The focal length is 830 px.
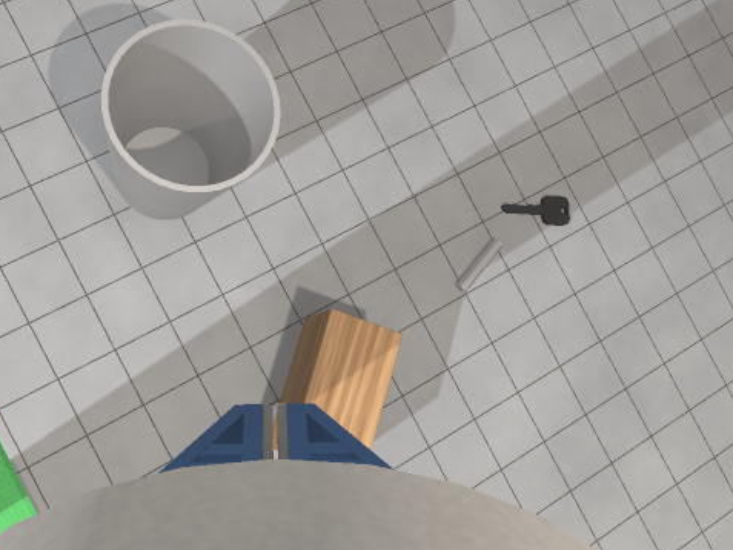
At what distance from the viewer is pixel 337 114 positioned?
20.81 inches

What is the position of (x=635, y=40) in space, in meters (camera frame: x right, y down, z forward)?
(0.189, -0.166, 0.618)

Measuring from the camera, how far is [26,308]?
17.49 inches

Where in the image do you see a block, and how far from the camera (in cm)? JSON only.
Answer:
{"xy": [343, 371], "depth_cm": 44.8}

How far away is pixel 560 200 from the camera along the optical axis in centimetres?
57.2

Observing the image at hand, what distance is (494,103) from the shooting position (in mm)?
570

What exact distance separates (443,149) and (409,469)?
0.205 meters

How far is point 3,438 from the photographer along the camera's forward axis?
0.430 m

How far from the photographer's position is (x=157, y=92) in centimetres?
44.0

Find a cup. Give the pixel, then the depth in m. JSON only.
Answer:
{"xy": [186, 115], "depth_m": 0.468}

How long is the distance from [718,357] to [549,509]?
16.6 centimetres

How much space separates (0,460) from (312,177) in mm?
995

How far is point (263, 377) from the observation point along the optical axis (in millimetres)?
486

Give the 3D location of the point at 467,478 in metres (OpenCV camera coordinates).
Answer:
(0.061, 0.125, 0.521)

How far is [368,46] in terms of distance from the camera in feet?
1.783
